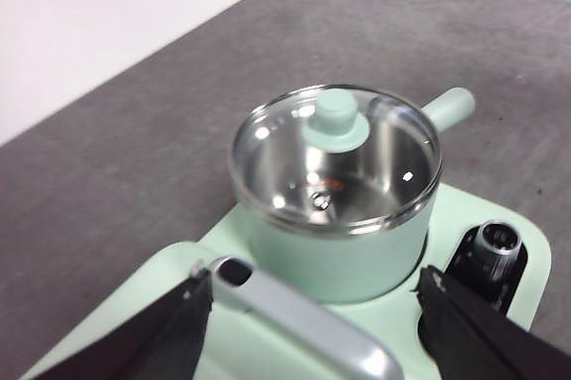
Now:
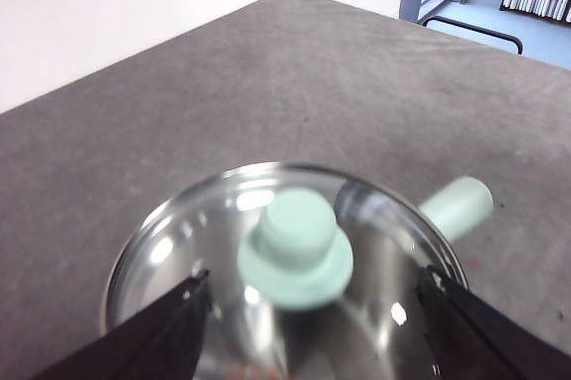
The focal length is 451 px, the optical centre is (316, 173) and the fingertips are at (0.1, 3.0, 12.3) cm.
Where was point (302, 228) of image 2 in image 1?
[339, 107]
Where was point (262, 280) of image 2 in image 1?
[316, 140]
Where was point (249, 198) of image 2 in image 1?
[306, 110]
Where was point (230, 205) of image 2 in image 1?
[295, 114]
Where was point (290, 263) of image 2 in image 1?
[333, 128]
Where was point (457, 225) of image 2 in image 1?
[447, 119]
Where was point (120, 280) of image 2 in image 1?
[240, 142]
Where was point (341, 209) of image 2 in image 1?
[364, 109]
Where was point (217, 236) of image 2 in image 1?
[287, 130]
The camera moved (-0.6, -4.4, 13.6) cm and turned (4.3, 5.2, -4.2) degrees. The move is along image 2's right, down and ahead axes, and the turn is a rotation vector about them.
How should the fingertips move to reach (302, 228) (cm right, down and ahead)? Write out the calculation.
In image 1: (339, 107)
Lens distortion: small
Without the rotation = (339, 107) rotated by (-4.3, -5.2, 4.2) degrees = (302, 142)
Parallax in y = 142 − 228 = -86 px
Pixels from centre = 142 − 173 = -31 px
Depth = (focal length × move down − pixels from centre × move ahead) / parallax = (451 × (-4.4) − (-31) × 13.6) / (-86) = (-1984.4 − (-421.6)) / (-86) = -1562.8 / (-86) = 18.2 cm
Right of the camera = (x − centre x) × depth / focal length = (302 − 316) × 18.2 / 451 = -0.6 cm
Down from the camera = (y − centre y) × depth / focal length = (228 − 173) × 18.2 / 451 = 2.2 cm
Offset = (right, down, depth) − fingertips = (-0.6, 2.2, 18.2) − (0.1, 3.0, 12.3) = (-0.7, -0.8, 5.9) cm
Between the fingers? no
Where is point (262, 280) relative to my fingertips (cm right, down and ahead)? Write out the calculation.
In image 1: (316, 140)
Lens distortion: small
Without the rotation = (316, 140) rotated by (-4.3, -5.2, 4.2) degrees = (276, 172)
Parallax in y = 172 − 280 = -108 px
Pixels from centre = 172 − 173 = -1 px
Depth = (focal length × move down − pixels from centre × move ahead) / parallax = (451 × (-4.4) − (-1) × 13.6) / (-108) = (-1984.4 − (-13.6)) / (-108) = -1970.8 / (-108) = 18.2 cm
Right of the camera = (x − centre x) × depth / focal length = (262 − 316) × 18.2 / 451 = -2.2 cm
Down from the camera = (y − centre y) × depth / focal length = (280 − 173) × 18.2 / 451 = 4.3 cm
Offset = (right, down, depth) − fingertips = (-2.2, 4.3, 18.2) − (0.1, 3.0, 12.3) = (-2.3, 1.3, 5.9) cm
Between the fingers? no
